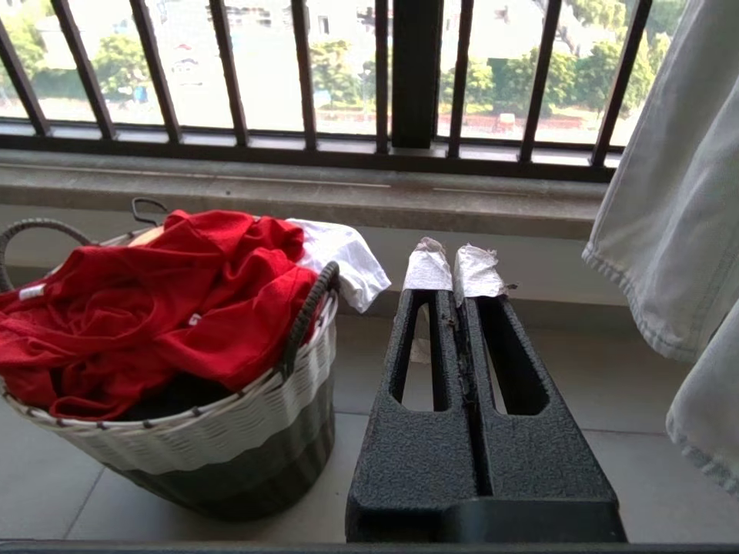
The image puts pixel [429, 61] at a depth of 0.853 meters.
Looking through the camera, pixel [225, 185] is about 0.966 meters away.
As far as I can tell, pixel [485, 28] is 0.806 meters from the camera.
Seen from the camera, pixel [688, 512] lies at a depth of 0.695 meters.
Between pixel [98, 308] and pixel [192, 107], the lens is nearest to pixel [98, 308].
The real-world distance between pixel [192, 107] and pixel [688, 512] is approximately 1.100 meters.
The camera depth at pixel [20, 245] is 1.113 meters.
